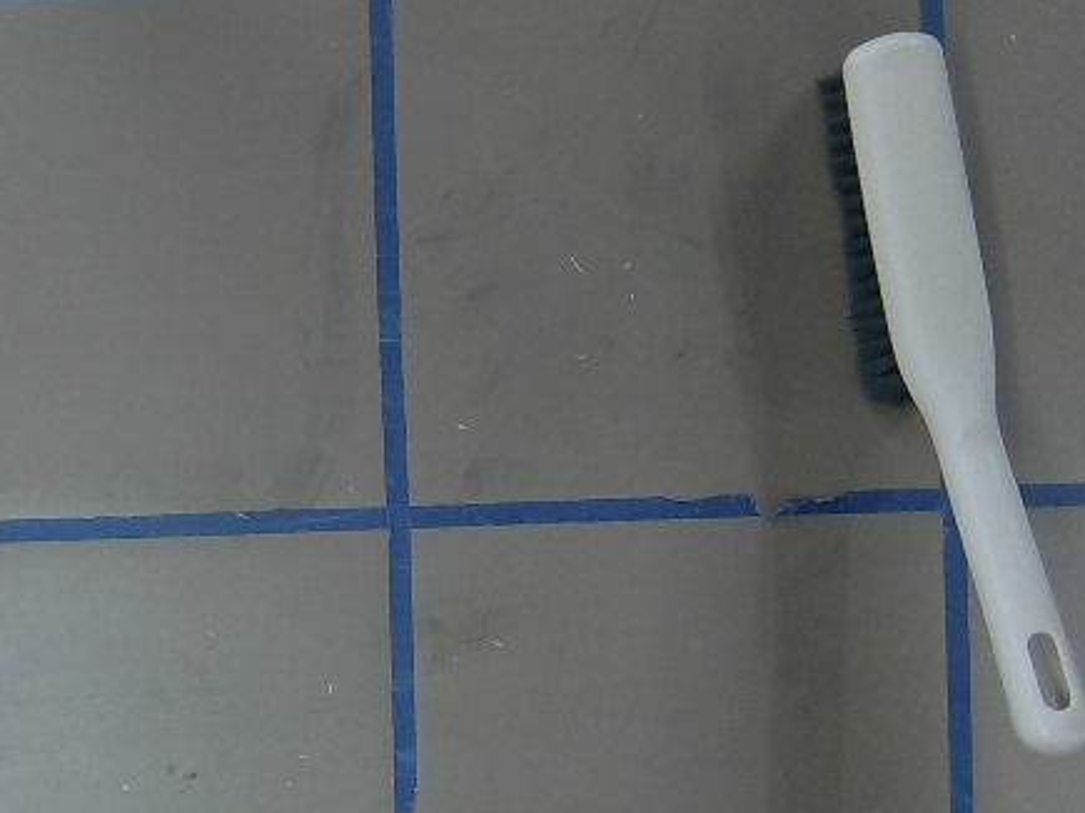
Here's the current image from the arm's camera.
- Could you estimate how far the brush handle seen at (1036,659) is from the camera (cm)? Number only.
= 41.3
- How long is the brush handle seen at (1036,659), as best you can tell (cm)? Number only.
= 12.3
